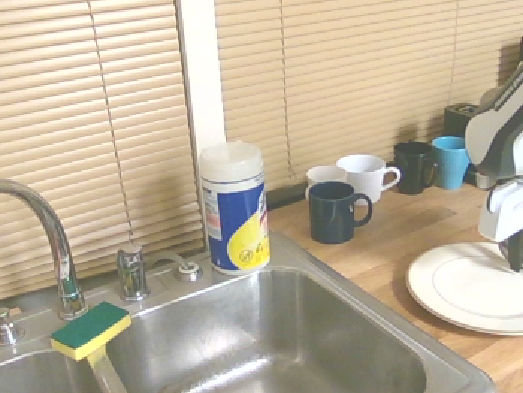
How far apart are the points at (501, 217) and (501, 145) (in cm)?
16.9
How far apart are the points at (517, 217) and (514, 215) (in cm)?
1.0
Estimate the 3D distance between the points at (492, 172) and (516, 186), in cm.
13.9
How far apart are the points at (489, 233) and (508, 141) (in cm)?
20.6
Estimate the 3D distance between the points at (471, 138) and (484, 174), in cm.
4.9
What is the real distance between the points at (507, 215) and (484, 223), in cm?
3.2
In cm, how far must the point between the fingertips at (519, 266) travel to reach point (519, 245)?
5.3
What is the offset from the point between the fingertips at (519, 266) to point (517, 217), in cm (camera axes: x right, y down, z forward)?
-4.6, -8.4, -9.5
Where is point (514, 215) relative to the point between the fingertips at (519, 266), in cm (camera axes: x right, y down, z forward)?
-5.3, -8.7, -10.1
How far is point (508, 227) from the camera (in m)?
0.858
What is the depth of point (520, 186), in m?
0.852
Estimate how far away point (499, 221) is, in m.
0.840
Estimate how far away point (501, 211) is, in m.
0.834
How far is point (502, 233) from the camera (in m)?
0.854
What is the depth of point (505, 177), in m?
0.747
